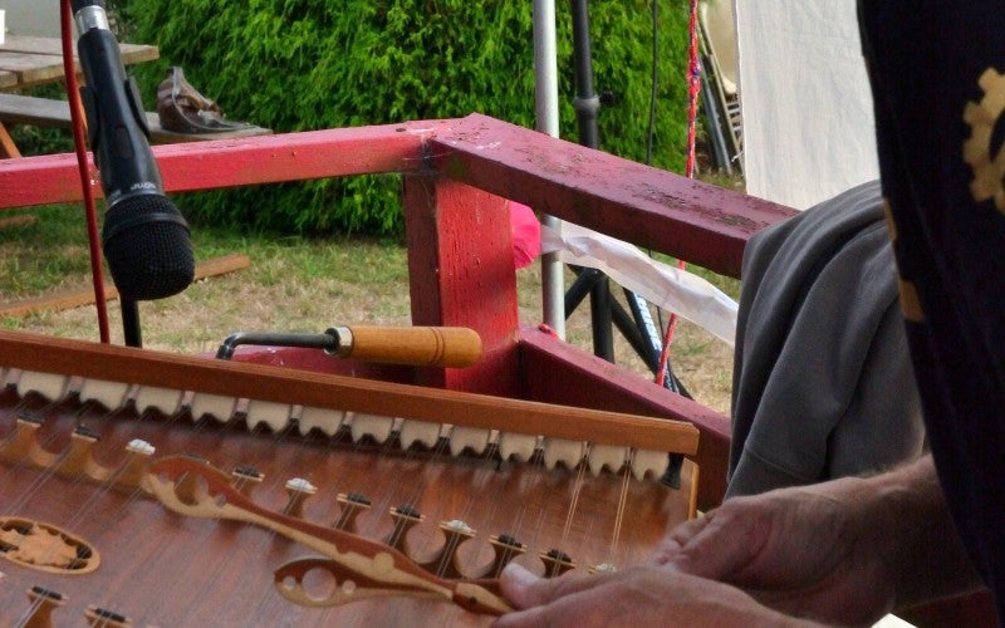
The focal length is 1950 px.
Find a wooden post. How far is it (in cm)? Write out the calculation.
Location: (465, 275)
Opposite edges: (435, 175), (495, 393)
Apparent span = sqrt((495 - 435)**2 + (393 - 175)**2) = 226 px
Physical span ~ 25.7 cm
Depth = focal length * physical span / apparent span = 1950 * 25.7 / 226 = 221.7 cm
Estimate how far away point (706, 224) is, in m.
1.795
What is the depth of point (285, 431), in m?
1.504
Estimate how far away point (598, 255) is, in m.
2.711
